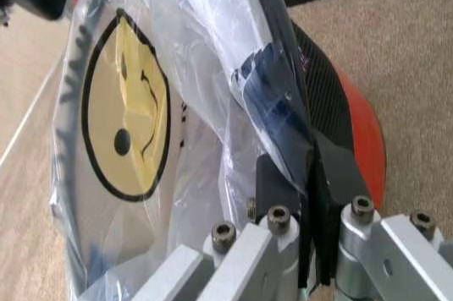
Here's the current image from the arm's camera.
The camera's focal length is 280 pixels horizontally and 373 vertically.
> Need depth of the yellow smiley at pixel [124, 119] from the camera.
The depth of the yellow smiley at pixel [124, 119] is 0.212 m.
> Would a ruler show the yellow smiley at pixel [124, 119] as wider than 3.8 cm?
yes
